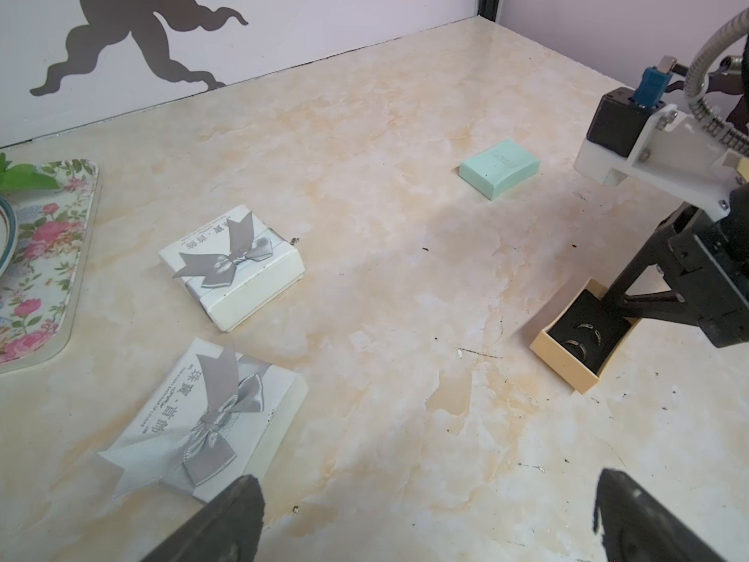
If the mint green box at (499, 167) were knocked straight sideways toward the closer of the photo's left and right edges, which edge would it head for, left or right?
right

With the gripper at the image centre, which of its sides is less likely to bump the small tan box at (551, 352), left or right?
left

